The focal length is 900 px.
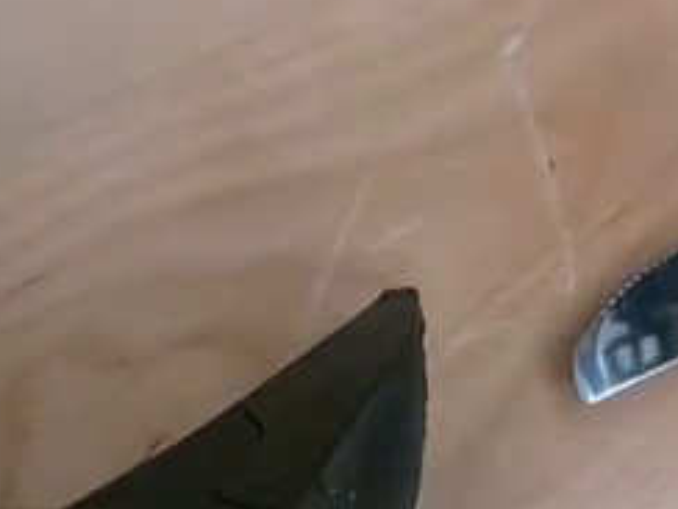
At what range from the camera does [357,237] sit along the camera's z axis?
0.116 meters

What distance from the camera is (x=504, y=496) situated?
0.128 m

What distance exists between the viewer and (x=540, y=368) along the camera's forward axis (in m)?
0.131

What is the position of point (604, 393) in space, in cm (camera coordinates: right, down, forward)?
(4.0, 2.1, 13.4)

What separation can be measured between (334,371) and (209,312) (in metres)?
0.028

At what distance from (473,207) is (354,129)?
2.1 centimetres

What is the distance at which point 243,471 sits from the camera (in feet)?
0.217

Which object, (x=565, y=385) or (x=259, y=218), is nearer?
(x=259, y=218)

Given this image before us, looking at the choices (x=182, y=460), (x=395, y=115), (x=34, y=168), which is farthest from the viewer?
(x=395, y=115)

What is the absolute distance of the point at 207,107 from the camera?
0.106m

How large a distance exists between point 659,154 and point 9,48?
9.7 centimetres

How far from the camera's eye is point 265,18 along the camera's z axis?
0.109 meters

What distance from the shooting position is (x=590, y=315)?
0.136 m

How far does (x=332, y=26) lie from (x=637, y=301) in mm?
64

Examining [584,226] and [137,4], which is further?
[584,226]

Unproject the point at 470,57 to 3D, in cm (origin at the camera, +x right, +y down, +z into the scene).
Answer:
(1.8, -2.8, 12.3)

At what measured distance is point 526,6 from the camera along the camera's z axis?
12.8cm

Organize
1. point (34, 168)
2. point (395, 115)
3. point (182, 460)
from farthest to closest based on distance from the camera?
point (395, 115), point (34, 168), point (182, 460)

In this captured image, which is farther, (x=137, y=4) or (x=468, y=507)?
(x=468, y=507)

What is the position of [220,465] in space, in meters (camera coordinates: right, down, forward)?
(-0.008, 0.015, 0.067)

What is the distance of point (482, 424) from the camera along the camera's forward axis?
0.126 meters

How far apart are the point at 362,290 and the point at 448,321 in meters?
0.014
